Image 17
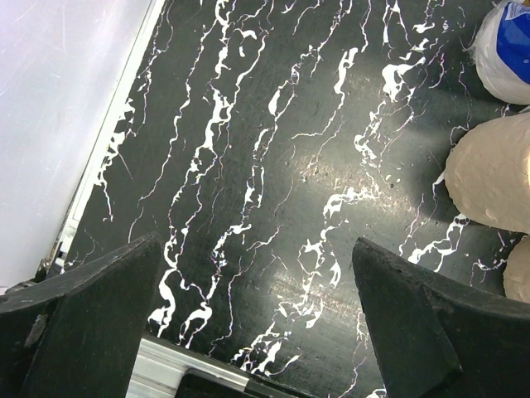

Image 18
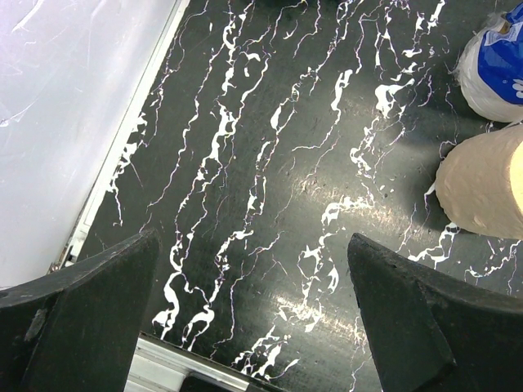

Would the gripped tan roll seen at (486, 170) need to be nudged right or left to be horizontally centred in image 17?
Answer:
Left.
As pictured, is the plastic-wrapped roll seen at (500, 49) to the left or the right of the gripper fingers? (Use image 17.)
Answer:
Right.
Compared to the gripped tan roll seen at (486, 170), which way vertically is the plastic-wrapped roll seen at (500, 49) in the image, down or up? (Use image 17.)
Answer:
Up.
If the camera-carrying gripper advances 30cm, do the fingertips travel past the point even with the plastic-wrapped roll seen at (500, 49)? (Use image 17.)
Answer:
Yes.
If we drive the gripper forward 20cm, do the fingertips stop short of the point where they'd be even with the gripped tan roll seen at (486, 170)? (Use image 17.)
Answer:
No.
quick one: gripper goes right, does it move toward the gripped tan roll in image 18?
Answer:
Yes.
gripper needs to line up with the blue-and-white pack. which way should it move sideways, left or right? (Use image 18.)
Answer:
Right.
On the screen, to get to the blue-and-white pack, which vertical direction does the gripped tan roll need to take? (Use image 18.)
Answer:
Up.
